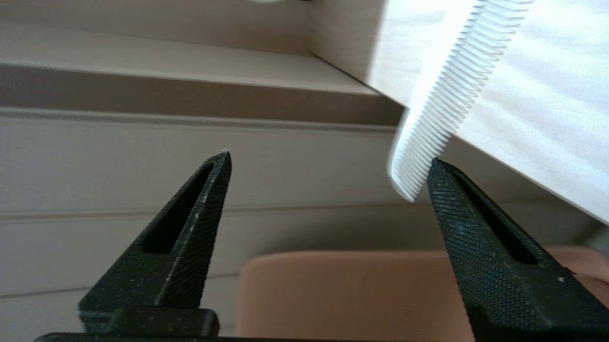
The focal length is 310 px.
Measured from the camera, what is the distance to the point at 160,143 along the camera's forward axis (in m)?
0.330

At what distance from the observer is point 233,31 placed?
0.258m

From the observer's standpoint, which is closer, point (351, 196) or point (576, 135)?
point (576, 135)

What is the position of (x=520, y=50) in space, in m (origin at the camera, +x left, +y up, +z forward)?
(-0.057, 0.033, 0.083)

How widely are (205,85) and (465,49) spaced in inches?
4.32

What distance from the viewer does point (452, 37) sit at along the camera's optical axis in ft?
0.343

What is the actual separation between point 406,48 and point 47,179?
1.184ft

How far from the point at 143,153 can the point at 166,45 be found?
156mm

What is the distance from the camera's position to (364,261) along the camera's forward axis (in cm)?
38.4

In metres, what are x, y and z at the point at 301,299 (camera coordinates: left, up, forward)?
(0.008, -0.174, 0.419)

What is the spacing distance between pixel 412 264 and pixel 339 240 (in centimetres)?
14.5

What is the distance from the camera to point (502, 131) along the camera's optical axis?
0.089 metres

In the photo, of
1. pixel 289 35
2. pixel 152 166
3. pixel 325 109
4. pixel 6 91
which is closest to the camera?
pixel 6 91

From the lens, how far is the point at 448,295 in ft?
1.444

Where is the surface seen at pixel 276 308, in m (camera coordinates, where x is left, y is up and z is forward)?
(0.043, -0.188, 0.425)

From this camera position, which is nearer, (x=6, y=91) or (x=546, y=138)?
(x=546, y=138)

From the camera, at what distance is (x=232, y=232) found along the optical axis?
0.428 meters

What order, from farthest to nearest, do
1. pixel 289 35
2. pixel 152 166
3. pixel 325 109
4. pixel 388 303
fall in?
pixel 388 303 > pixel 152 166 > pixel 289 35 > pixel 325 109

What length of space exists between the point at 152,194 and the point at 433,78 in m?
0.340

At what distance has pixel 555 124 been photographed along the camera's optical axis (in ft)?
0.247

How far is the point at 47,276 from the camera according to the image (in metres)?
0.370

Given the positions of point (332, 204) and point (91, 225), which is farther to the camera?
point (332, 204)

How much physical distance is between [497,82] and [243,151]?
0.306 meters
